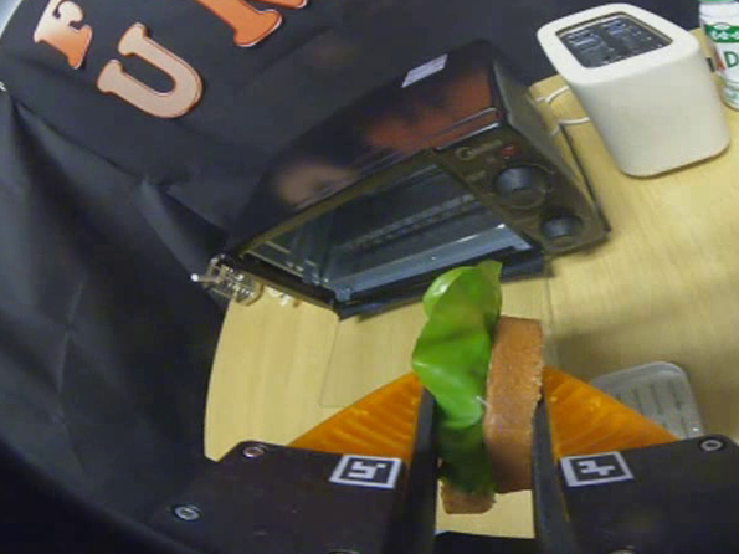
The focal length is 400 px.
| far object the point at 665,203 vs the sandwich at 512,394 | point at 665,203 |
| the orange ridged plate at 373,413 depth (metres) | 0.116 |
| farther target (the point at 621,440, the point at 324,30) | point at 324,30 |
